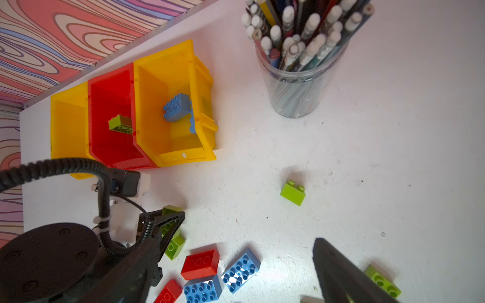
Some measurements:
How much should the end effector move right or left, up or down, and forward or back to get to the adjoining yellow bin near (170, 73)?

Left: 4.5 inches, up: 2.6 inches and forward: 11.7 inches.

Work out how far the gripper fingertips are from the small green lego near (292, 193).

7.1 inches.

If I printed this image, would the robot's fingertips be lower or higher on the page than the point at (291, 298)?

Higher.

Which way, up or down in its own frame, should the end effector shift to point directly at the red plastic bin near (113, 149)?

Down.

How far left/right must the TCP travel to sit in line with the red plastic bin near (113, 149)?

Left: 9.9 inches.

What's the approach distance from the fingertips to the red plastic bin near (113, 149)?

10.6 inches.

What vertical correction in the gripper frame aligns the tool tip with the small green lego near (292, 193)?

Down: 3.1 inches.

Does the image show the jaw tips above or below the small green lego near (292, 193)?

Below.

